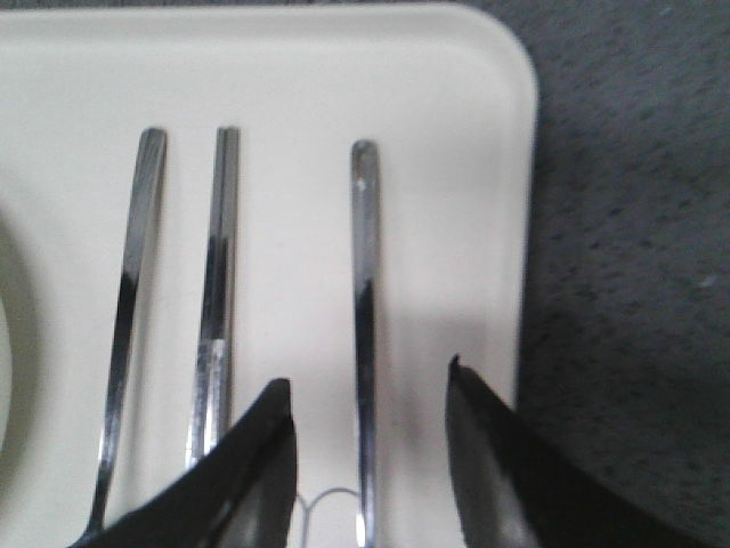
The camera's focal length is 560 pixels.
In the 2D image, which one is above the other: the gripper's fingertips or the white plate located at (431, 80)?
the white plate located at (431, 80)
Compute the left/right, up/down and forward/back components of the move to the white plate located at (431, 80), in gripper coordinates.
right 0.8 inches, then up 2.4 inches, then forward 4.3 inches
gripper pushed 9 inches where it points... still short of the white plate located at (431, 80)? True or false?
false
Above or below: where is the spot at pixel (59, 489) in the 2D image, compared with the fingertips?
below
